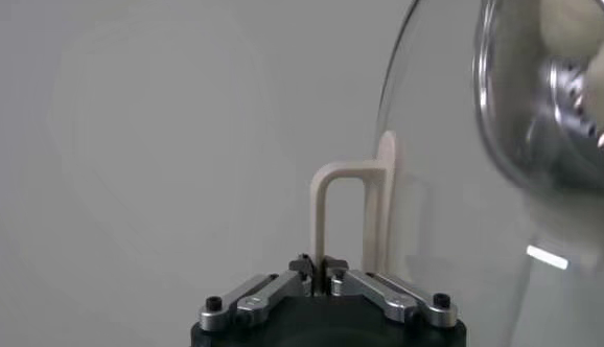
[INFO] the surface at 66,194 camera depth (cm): 58.4
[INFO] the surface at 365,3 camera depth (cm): 48.2
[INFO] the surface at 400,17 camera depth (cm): 48.3
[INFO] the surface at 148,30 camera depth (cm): 51.7
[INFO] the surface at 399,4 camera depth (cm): 48.0
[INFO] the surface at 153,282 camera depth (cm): 59.3
